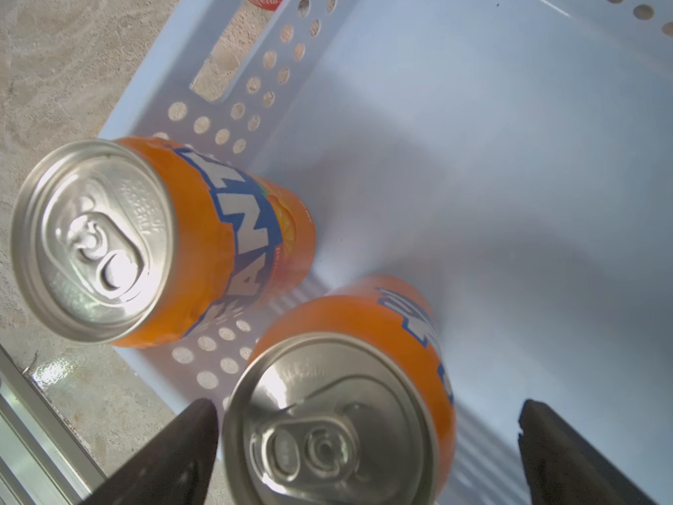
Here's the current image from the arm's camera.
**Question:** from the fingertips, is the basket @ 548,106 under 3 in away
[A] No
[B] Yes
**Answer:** [A]

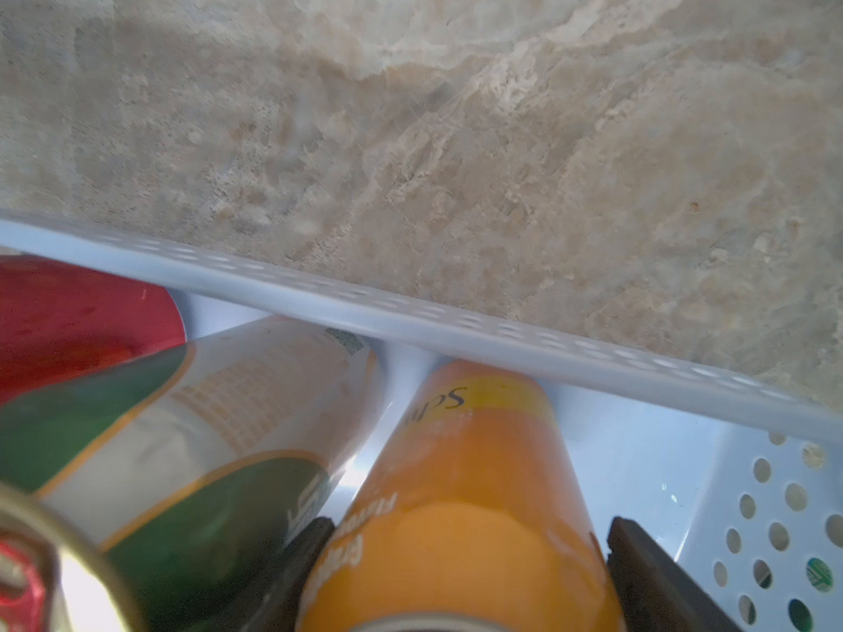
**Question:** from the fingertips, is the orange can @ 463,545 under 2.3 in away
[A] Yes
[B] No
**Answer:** [A]

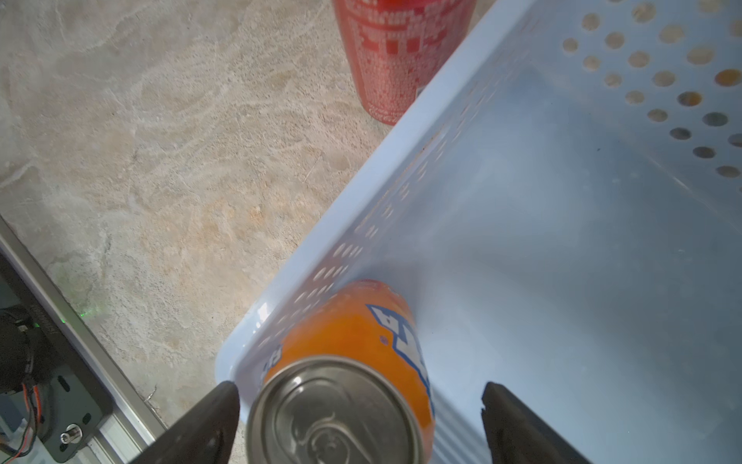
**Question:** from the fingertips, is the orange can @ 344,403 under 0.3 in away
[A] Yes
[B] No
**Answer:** [B]

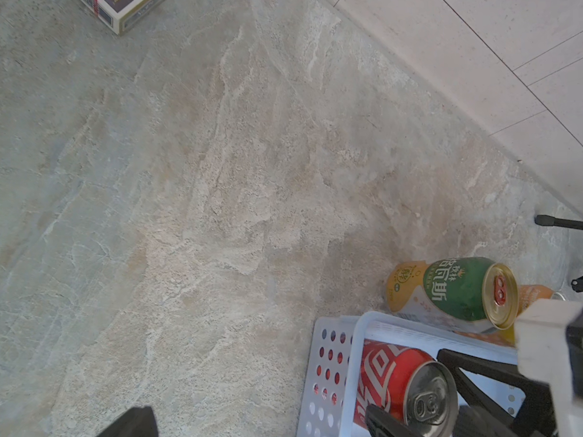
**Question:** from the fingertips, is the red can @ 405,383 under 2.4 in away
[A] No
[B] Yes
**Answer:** [A]

